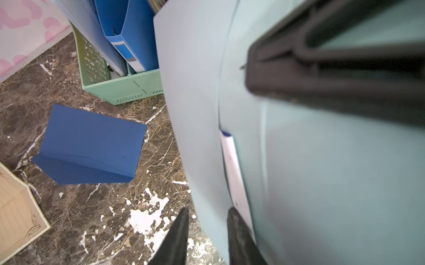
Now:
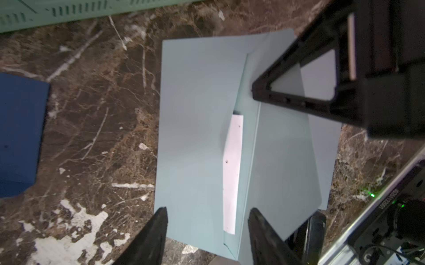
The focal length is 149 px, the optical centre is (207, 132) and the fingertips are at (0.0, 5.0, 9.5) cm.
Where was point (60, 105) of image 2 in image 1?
[150, 136]
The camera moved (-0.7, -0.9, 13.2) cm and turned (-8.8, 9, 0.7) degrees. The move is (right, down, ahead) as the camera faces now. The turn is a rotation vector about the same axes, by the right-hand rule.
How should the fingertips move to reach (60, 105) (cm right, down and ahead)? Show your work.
In image 1: (150, 136)
Lens distortion: small
With the camera's turn undone = (150, 136) rotated by (8.8, -9, -0.7) degrees = (121, 113)
Disparity in x = 121 − 60 = 61 px
Pixels from centre = 121 − 207 = -86 px
Depth = (focal length × move right − pixels from centre × move ahead) / disparity = (149 × (-0.7) − (-86) × 13.2) / 61 = (-104.3 − (-1135.2)) / 61 = 1030.9 / 61 = 16.9 cm
Right of the camera ≈ -16.8 cm
Down from the camera ≈ -2.9 cm
Offset = (right, down, depth) − fingertips = (-16.8, -2.9, 16.9) − (0.0, 5.0, 9.5) = (-16.8, -7.9, 7.4) cm
Between the fingers? no
